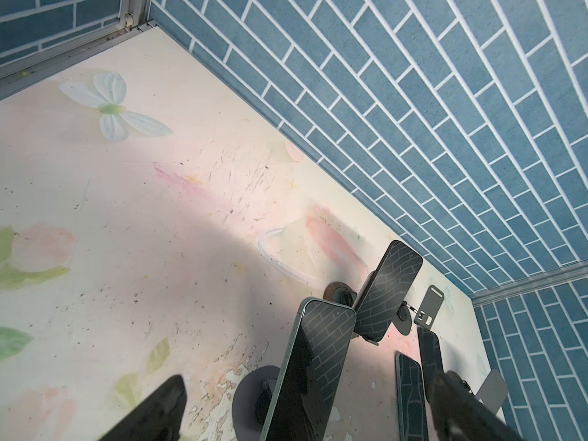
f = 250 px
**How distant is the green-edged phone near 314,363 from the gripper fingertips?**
14.9 cm.

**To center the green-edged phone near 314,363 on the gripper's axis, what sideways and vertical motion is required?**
1.0 cm to the right; 11.1 cm down.

